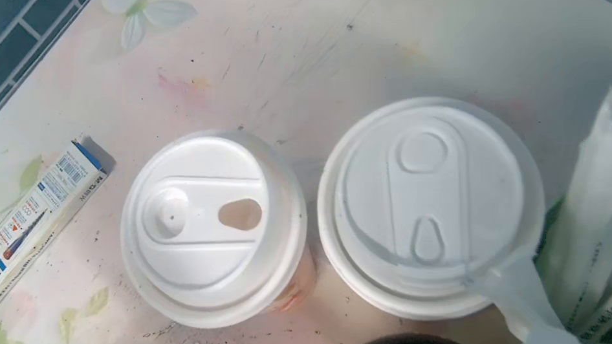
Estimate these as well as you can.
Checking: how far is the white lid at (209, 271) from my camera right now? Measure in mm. The white lid at (209, 271) sits about 194 mm away.
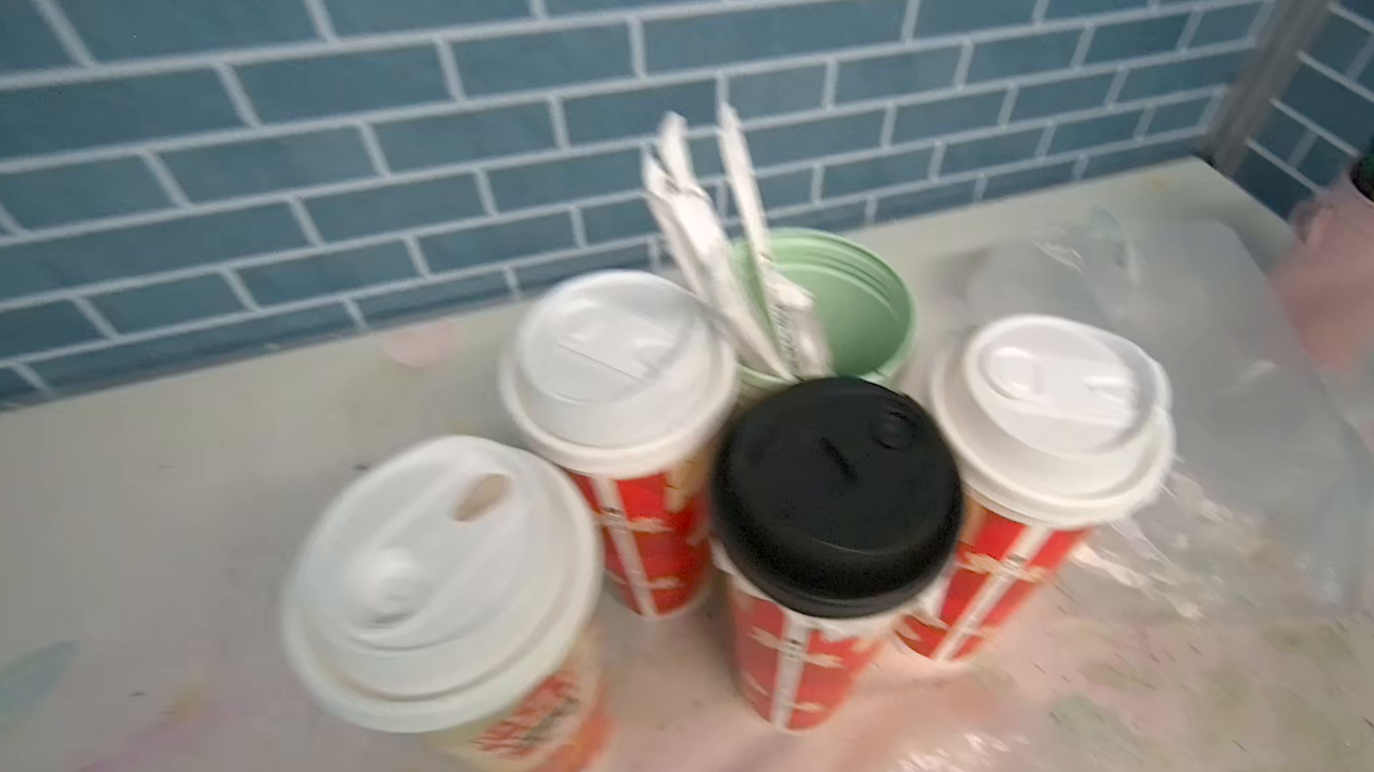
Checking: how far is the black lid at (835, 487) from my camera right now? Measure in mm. The black lid at (835, 487) sits about 214 mm away.
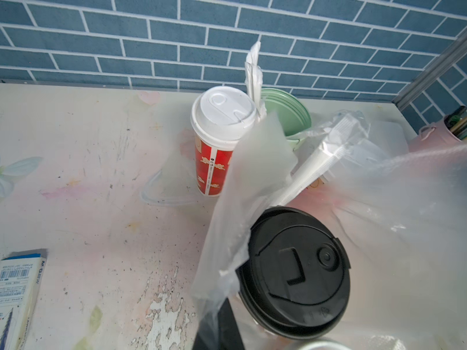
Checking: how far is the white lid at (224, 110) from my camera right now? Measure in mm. The white lid at (224, 110) sits about 236 mm away.
